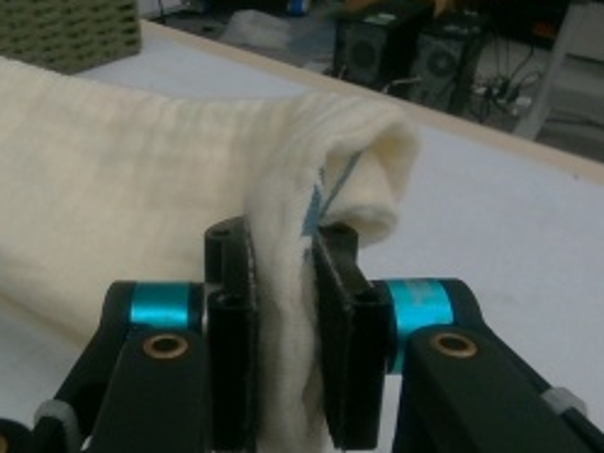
Q: Depth estimate for the surface at (505, 364), please. I need it in meters.
A: 0.07 m
Q: Can you tell how far the surface at (152, 356) is from the camera? I need it in meters.
A: 0.06 m
Q: How far does the surface at (529, 222) sit from the surface at (505, 364)? I need it in meters.
A: 0.29 m
Q: Let me know the depth of the surface at (549, 32). I need it in meters.
A: 2.66 m
Q: Can you measure the surface at (549, 32) to the surface at (510, 25)? I need it in meters.
A: 0.18 m
